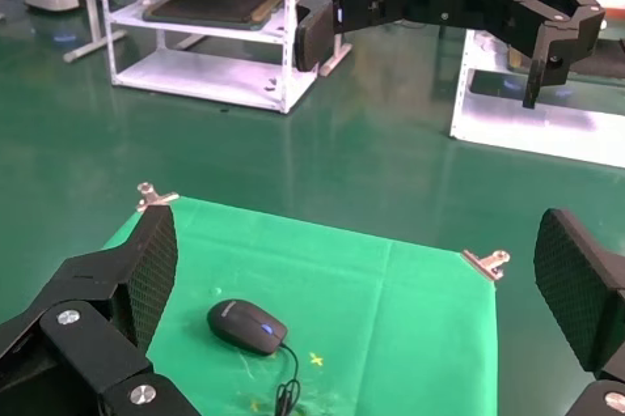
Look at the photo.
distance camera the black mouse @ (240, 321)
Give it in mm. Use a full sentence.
The black mouse @ (240, 321) has a depth from the camera of 718 millimetres.

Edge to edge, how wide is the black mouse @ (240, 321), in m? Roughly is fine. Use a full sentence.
The black mouse @ (240, 321) is approximately 0.06 metres in width.

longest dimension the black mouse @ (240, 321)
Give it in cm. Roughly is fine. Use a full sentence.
The actual length of the black mouse @ (240, 321) is close to 10 centimetres.

